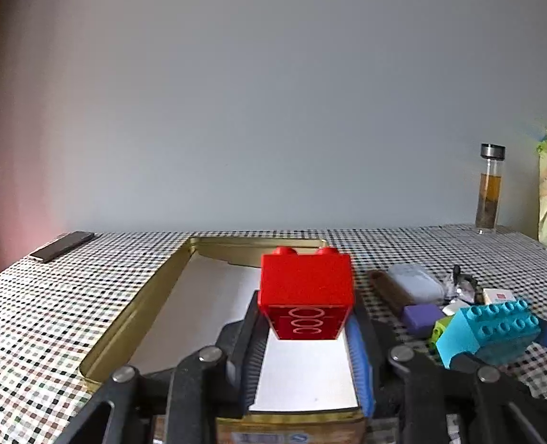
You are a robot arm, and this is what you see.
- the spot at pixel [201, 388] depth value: 64 mm
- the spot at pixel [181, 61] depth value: 522 mm
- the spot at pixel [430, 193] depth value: 600 mm
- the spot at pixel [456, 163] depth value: 580 mm
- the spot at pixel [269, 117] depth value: 557 mm
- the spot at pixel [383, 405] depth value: 61 mm
